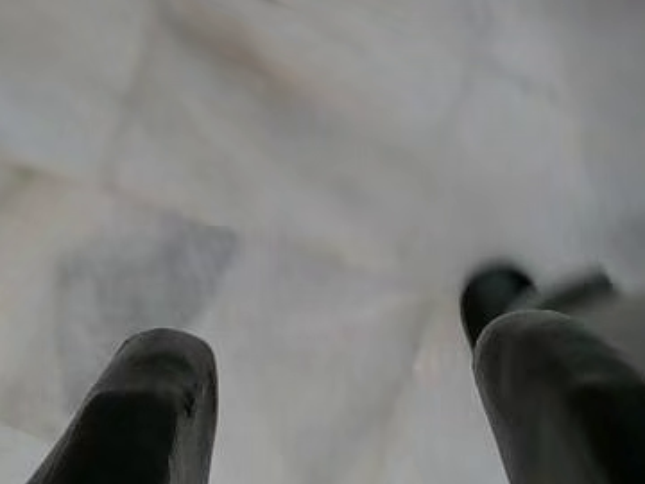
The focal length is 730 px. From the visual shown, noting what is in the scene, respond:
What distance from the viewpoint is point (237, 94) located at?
647 millimetres

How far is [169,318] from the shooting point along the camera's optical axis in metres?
0.659

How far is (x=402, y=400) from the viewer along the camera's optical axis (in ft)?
2.050

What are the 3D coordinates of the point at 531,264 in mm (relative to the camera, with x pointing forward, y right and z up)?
(611, 173, -20)

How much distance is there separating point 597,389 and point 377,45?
0.582 meters

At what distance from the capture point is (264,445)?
0.644 meters

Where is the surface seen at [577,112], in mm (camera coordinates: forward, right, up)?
(605, 206, 104)

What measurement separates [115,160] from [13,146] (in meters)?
0.103

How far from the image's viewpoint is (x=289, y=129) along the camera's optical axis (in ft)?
2.101

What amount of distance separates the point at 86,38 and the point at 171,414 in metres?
0.661

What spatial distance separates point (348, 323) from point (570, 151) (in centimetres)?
23.1

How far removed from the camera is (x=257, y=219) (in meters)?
0.646

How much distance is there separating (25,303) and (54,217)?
0.087 metres

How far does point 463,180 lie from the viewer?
0.619 meters

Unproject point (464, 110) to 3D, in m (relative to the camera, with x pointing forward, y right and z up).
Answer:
(0.618, 0.117, 0.107)

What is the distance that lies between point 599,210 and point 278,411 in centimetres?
32.0

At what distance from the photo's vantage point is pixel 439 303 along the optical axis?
622 mm

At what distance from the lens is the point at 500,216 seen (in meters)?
0.615
